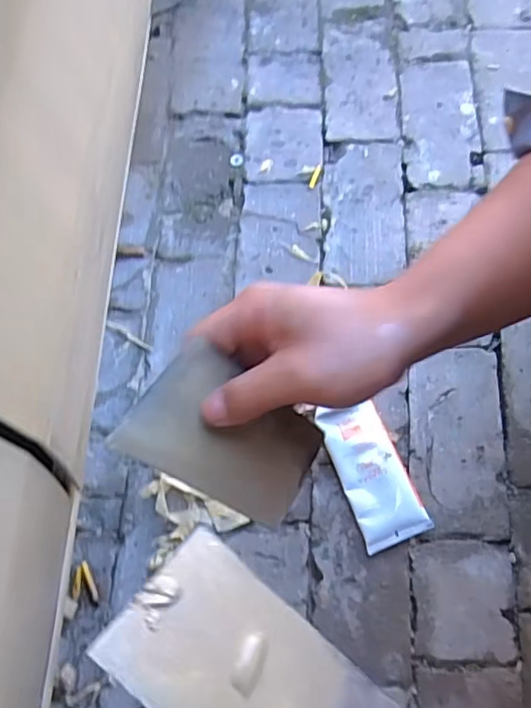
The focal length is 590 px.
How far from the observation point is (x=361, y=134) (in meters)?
0.85

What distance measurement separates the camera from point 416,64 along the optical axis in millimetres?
895

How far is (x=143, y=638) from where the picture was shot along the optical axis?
23.1 cm

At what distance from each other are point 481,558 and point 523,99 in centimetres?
45.7

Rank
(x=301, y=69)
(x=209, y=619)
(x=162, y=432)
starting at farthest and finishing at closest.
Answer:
(x=301, y=69)
(x=162, y=432)
(x=209, y=619)

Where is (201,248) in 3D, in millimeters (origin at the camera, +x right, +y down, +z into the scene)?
(-81, -134, 805)

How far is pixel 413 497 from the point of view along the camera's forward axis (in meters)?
0.64

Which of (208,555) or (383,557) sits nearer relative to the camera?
(208,555)

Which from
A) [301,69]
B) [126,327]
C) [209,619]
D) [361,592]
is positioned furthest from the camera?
[301,69]

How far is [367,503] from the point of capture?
2.102ft

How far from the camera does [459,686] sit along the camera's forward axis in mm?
565

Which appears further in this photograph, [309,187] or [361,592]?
[309,187]

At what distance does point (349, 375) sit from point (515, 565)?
444 mm

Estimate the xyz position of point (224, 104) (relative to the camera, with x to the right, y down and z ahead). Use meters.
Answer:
(-0.054, -0.350, 0.888)

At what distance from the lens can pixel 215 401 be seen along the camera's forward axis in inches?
12.60

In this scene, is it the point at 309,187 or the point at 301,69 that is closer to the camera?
the point at 309,187

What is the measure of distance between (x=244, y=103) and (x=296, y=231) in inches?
8.87

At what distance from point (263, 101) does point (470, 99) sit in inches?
11.62

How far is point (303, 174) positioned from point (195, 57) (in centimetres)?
27.0

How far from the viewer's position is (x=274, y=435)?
36.7cm

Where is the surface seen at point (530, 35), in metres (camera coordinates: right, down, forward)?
(0.394, -0.465, 0.887)

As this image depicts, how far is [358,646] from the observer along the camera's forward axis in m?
0.59

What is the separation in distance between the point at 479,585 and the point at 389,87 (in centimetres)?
69.0
